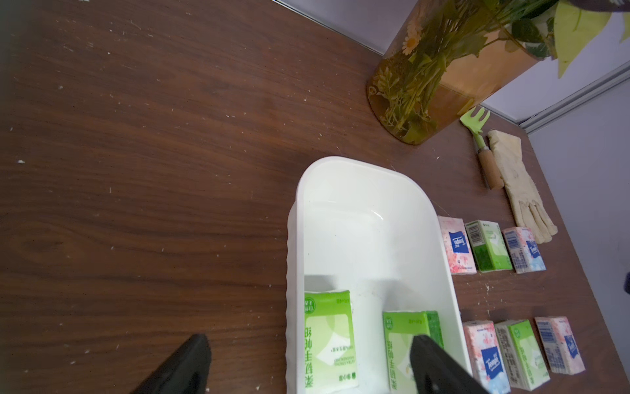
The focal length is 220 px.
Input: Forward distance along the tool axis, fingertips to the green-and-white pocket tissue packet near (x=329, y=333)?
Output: Roughly 2.5 inches
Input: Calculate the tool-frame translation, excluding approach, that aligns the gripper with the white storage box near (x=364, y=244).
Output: Right: 2.3 inches and down: 2.6 inches
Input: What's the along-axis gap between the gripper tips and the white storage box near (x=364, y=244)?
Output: Roughly 6.4 inches
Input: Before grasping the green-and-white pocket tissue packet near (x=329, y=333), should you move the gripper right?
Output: Yep
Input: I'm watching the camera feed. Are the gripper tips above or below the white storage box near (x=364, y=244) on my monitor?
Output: Below
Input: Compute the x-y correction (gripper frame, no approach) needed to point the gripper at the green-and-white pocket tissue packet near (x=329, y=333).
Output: Right: 0.5 inches and down: 3.2 inches
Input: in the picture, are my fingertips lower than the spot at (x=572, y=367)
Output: Nope
